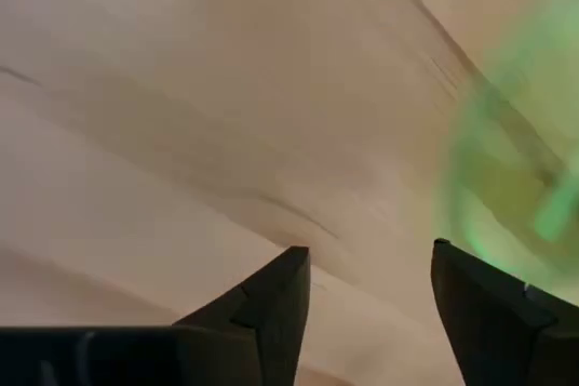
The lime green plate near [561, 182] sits 103 millimetres from the gripper's fingertips.
